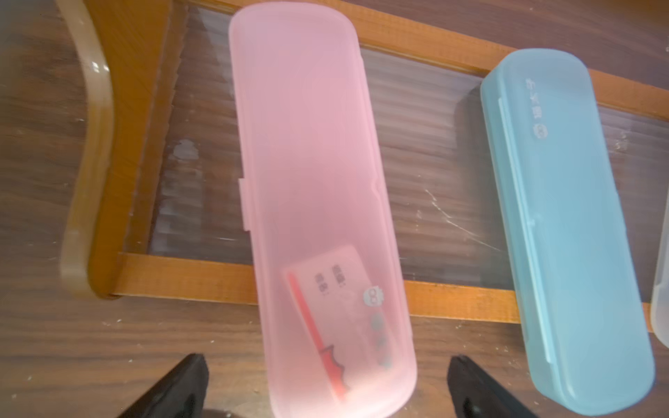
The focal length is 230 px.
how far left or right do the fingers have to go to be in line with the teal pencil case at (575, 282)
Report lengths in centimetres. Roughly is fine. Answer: 15 centimetres to the right
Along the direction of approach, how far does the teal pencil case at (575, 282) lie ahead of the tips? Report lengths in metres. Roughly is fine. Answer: 0.05 metres
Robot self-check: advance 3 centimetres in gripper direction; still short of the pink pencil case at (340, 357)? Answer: No
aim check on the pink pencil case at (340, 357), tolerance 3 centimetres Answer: Yes
